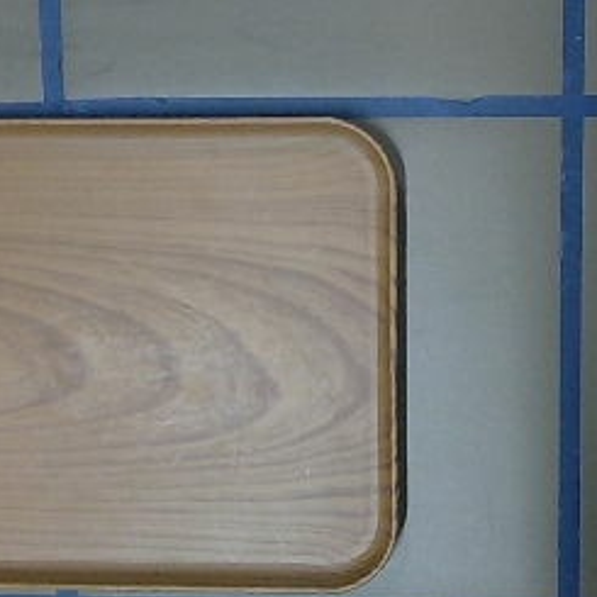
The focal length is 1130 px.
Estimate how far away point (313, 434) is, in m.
0.53
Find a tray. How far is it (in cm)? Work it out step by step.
Pixel: (59, 352)
Edges: (71, 120), (71, 583)
Span in the image = 583 - 120 = 463 px
Actual span ≈ 22.3 cm
Distance from the camera = focal length × actual span / span in the image = 1130 × 22.3 / 463 = 54.4 cm
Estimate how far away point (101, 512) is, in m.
0.54
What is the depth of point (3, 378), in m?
0.54
